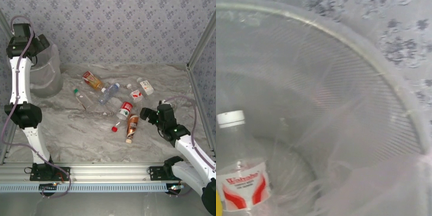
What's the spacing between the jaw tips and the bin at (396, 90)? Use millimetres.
130 mm
